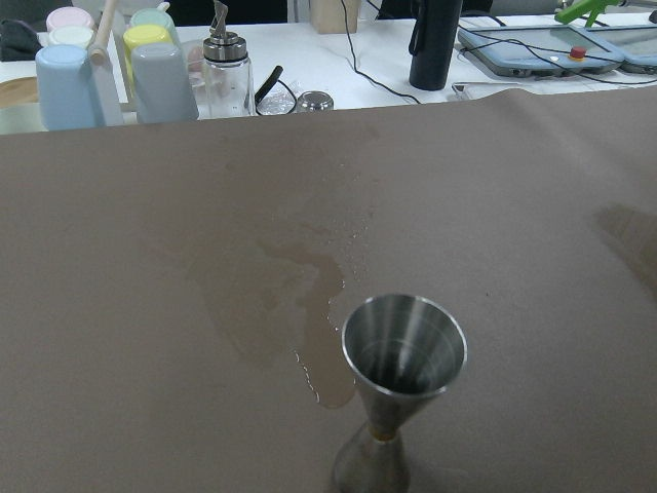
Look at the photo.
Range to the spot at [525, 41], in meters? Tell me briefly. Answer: The camera is separated from the spot at [525, 41] by 1.038 meters.
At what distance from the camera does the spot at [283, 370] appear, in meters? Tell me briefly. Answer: The spot at [283, 370] has a depth from the camera of 0.304 meters.
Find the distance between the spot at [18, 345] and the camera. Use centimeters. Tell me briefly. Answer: Along the camera's viewing axis, the spot at [18, 345] is 30.6 centimeters out.
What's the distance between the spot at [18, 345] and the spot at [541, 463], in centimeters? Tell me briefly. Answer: The distance separating the spot at [18, 345] and the spot at [541, 463] is roughly 32.7 centimeters.
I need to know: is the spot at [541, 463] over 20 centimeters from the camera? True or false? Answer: True.
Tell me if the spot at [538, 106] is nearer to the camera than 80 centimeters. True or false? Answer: True.
